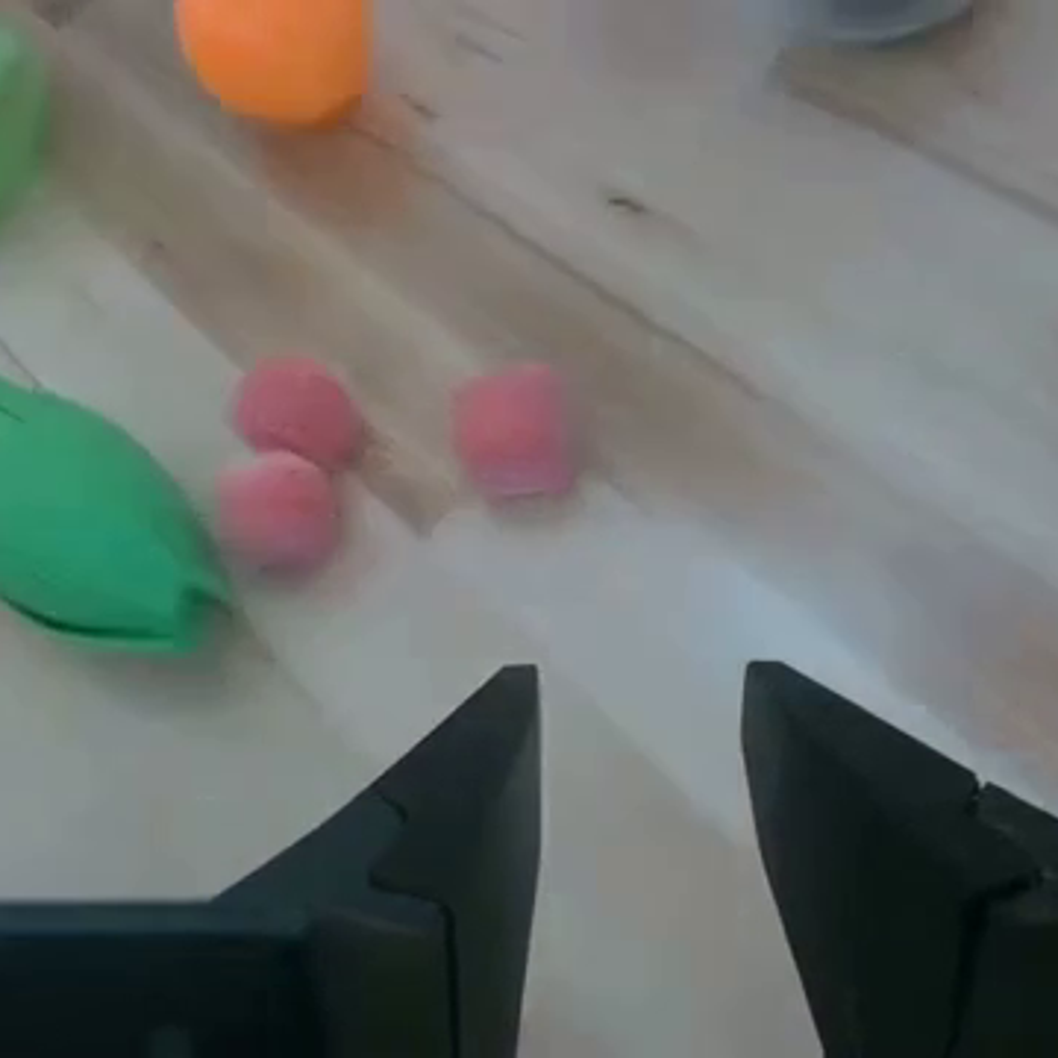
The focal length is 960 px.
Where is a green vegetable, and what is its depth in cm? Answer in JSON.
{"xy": [57, 504], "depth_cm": 21.2}
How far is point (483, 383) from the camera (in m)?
0.216
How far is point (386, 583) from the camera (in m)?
0.228
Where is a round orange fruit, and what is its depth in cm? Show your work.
Location: (271, 48)
Endpoints: (189, 63), (368, 63)
Size in the image = 368 - 189 = 179 px
Real size ~ 5.0 cm
Distance from the camera = focal length * real size / size in the image = 960 * 5.0 / 179 = 26.8 cm
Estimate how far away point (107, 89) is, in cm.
32.6
